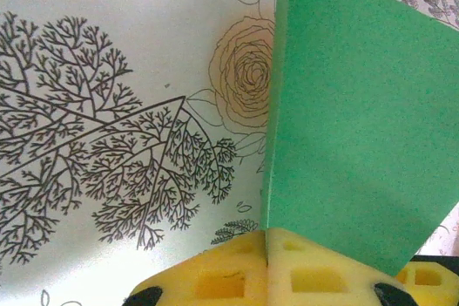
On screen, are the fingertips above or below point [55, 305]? Above
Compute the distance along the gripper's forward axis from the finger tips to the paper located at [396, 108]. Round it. About 4 cm
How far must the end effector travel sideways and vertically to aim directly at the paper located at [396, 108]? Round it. Right by 4 cm / up by 3 cm
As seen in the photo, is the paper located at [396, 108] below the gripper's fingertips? No
